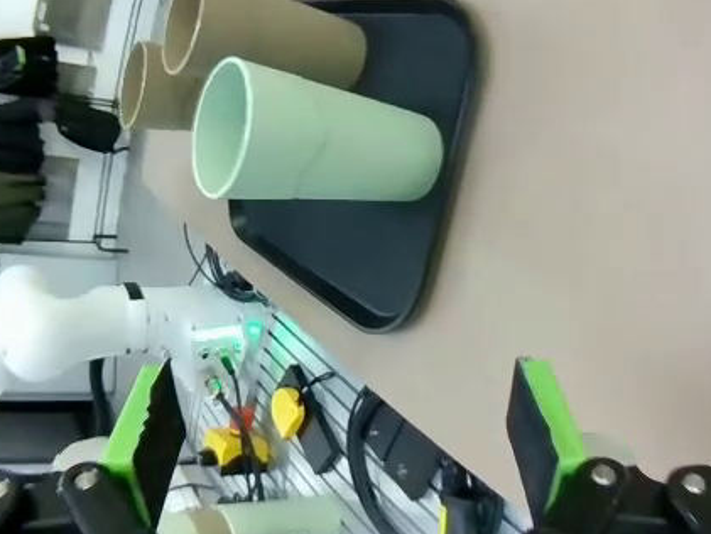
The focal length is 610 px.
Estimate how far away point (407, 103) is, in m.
0.468
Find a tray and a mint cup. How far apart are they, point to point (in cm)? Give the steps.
Tray: at (436, 119), depth ~ 44.1 cm
Mint cup: at (318, 154), depth ~ 36.7 cm
Difference in the image plane ~ 9.1 cm
Depth difference = 44.1 - 36.7 = 7.4 cm
Distance = sqrt(difference in the image plane**2 + depth difference**2) = sqrt(9.1**2 + 7.4**2) = 11.7 cm
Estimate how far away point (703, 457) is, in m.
0.251
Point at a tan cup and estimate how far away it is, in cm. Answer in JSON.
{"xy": [267, 34], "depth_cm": 46.0}
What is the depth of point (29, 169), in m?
3.743
